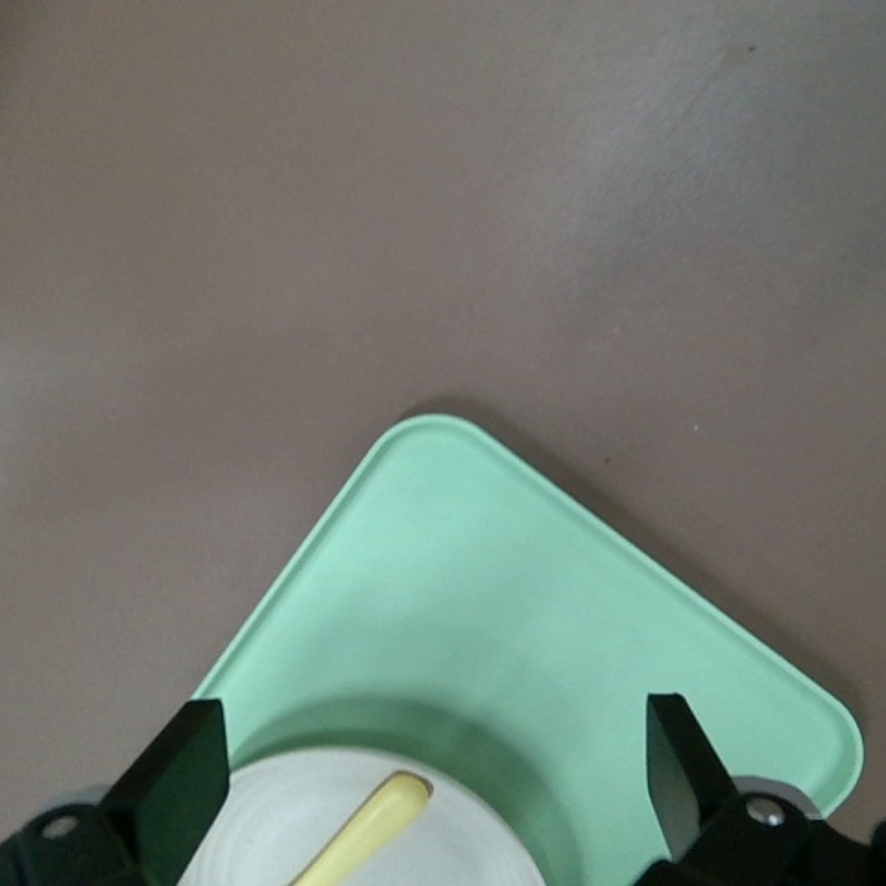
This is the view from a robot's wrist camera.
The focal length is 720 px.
The plate at pixel [288, 802] stays put; if you carried the light-green tray at pixel [456, 622] there, would you move it right or left across the image?
[A] left [B] right
[A] left
To drag the light-green tray at pixel [456, 622] across to the plate at pixel [288, 802], does it go up or down in the image?
[A] down [B] up
[A] down
Is 4.6 inches of forward travel enough to carry the fingertips beyond the point where they line up with the light-green tray at pixel [456, 622]?
[A] Yes [B] No
[B] No
